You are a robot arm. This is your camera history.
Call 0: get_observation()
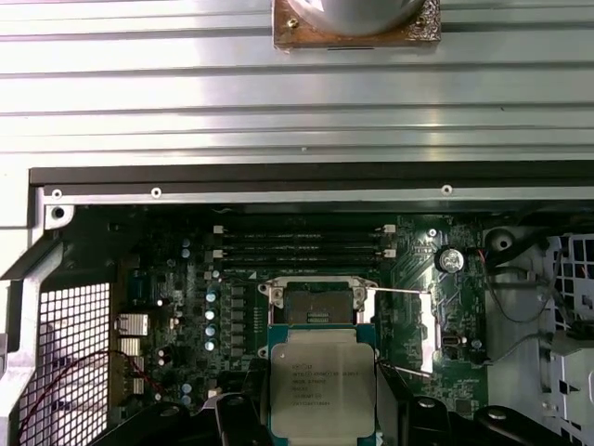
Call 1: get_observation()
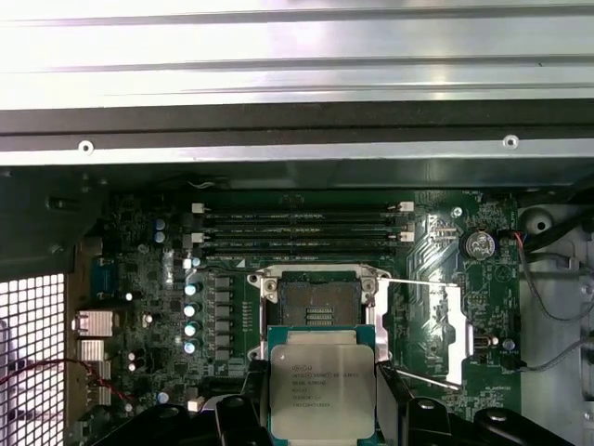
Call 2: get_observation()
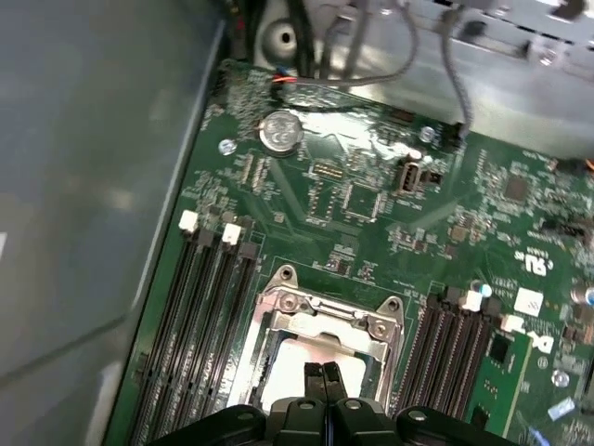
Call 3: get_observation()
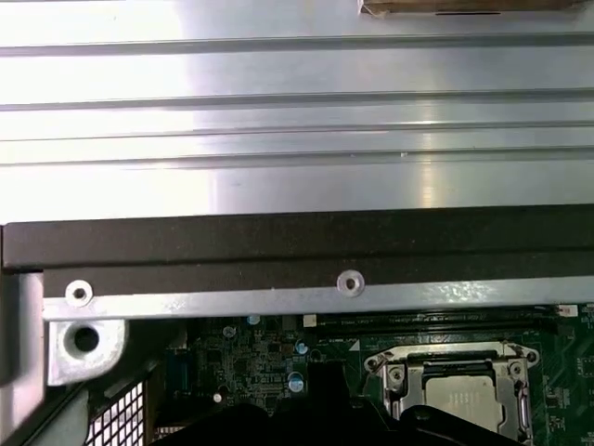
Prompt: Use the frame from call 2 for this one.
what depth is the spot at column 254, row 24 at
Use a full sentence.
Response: The z-distance from the camera to the spot at column 254, row 24 is 200 mm.

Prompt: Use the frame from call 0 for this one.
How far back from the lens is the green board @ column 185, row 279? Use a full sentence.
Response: From the lens, the green board @ column 185, row 279 is about 323 mm away.

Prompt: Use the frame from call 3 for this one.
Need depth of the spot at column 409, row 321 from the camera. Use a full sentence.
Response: As far as I can tell, the spot at column 409, row 321 is 212 mm from the camera.

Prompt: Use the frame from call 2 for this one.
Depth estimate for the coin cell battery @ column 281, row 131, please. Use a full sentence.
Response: As far as I can tell, the coin cell battery @ column 281, row 131 is 179 mm from the camera.

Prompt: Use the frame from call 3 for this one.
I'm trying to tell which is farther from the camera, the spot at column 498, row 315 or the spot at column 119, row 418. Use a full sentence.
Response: Looking at the spot at column 498, row 315 and the spot at column 119, row 418, the one further back is the spot at column 498, row 315.

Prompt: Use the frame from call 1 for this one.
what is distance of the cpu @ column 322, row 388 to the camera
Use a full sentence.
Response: The cpu @ column 322, row 388 is at a depth of 149 mm.

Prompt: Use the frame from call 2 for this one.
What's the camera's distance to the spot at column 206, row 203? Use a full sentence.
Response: The depth of the spot at column 206, row 203 is 184 mm.

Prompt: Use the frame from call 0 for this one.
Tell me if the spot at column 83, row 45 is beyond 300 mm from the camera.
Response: yes

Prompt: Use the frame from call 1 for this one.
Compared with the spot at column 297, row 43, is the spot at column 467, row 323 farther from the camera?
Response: no

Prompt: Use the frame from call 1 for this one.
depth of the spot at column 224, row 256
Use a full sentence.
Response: The spot at column 224, row 256 is at a depth of 267 mm.

